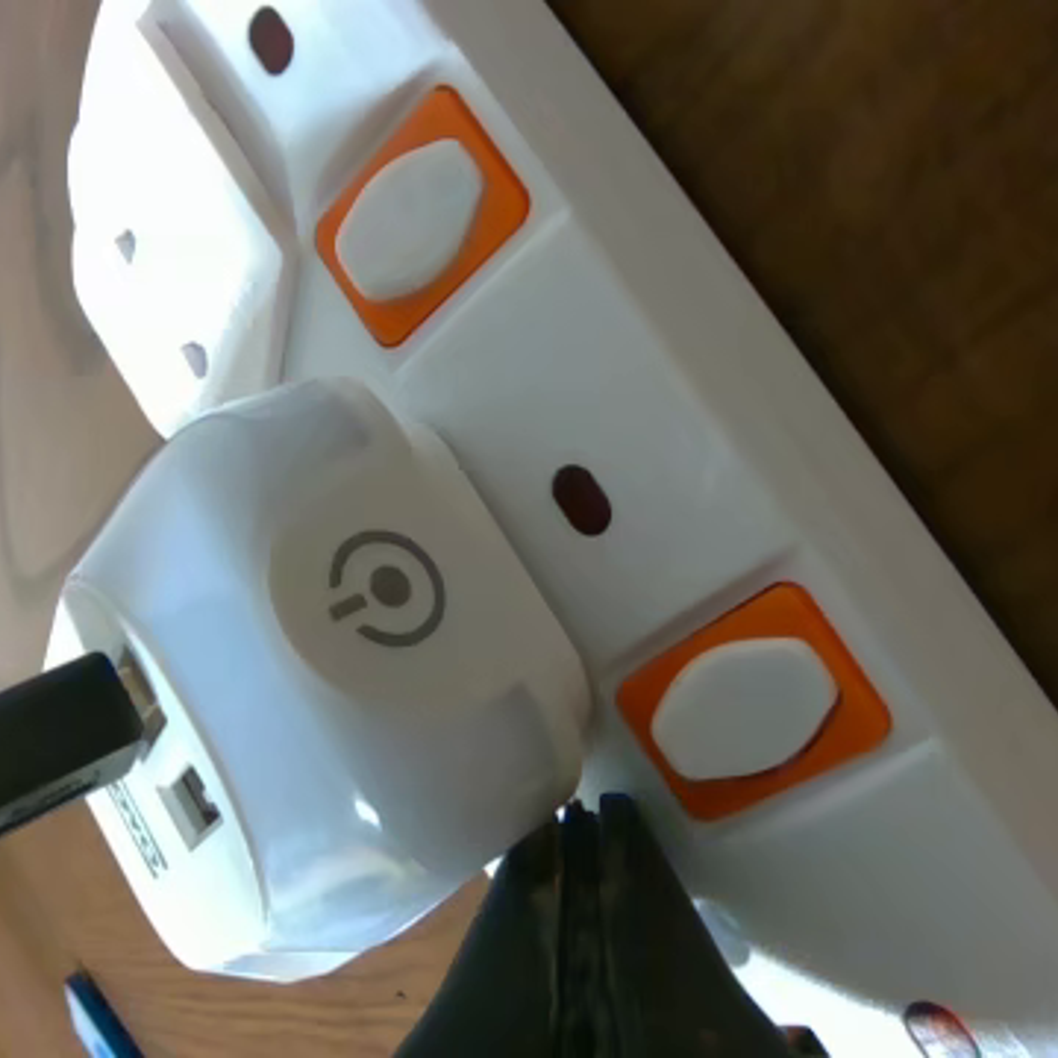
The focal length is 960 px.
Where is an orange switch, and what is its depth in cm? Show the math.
Location: (777, 618)
Endpoints: (703, 631), (798, 783)
Size in the image = √((798 − 703)² + (783 − 631)²) = 179 px
Physical size ≈ 1.6 cm
Depth = focal length × physical size / size in the image = 960 × 1.6 / 179 = 8.6 cm
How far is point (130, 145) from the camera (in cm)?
10.6
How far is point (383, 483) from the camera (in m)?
0.08
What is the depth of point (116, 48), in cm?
10.2
